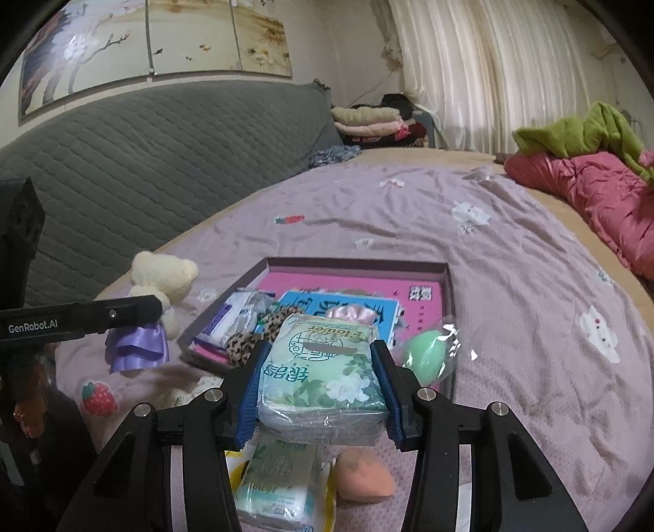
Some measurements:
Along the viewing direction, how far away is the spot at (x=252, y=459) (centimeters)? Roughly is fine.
15
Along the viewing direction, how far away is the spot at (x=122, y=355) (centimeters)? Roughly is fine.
12
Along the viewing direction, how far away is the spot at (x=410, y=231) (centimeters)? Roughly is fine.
46
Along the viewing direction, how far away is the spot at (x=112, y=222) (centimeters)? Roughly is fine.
50
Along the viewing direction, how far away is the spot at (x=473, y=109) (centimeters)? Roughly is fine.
177
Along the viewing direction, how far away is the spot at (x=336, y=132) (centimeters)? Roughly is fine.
164
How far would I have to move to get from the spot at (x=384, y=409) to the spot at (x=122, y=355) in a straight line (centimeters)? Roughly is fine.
16
